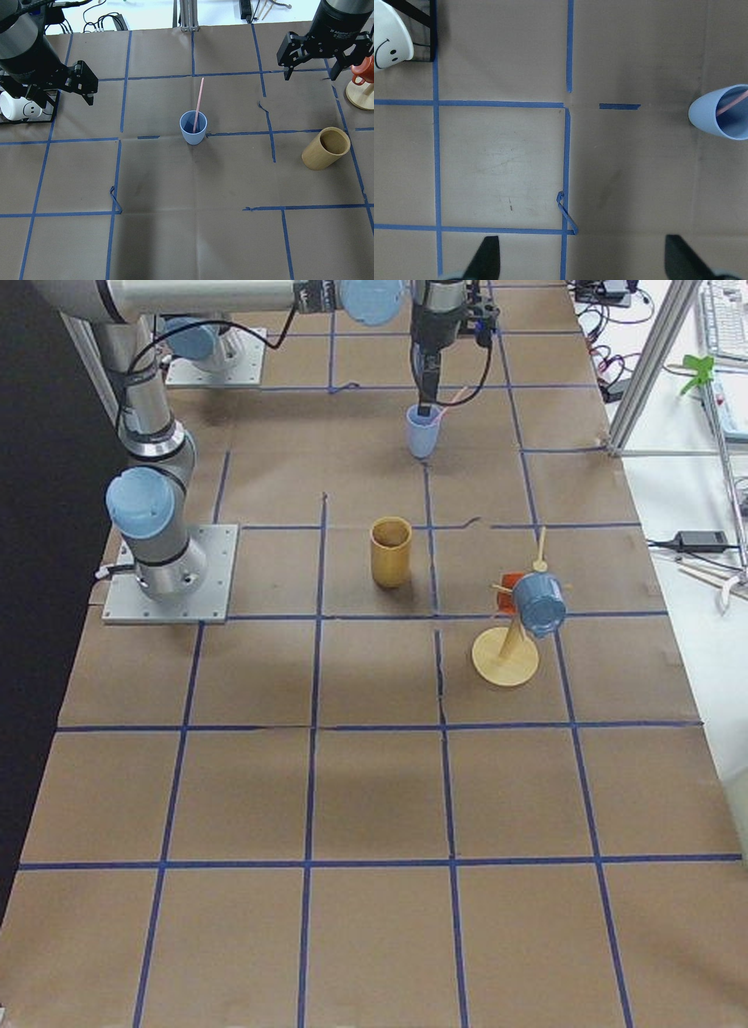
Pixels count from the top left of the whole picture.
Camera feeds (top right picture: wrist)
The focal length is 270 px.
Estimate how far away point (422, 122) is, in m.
0.495
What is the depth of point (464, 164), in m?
0.503
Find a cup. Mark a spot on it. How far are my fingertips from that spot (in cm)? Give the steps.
Where the fingertips would meet: pixel (583, 238), depth ≈ 16.0 cm
Cup: pixel (725, 113), depth ≈ 46.7 cm
Ahead = object depth - fingertip depth = 46.7 - 16.0 = 30.7 cm
Right of the fingertips ≈ 26.8 cm
Down from the fingertips ≈ -10.3 cm
Total distance = √(ahead² + right² + down²) = √(30.7² + 26.8² + (-10.3)²) = 42.0 cm
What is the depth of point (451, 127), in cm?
49.5
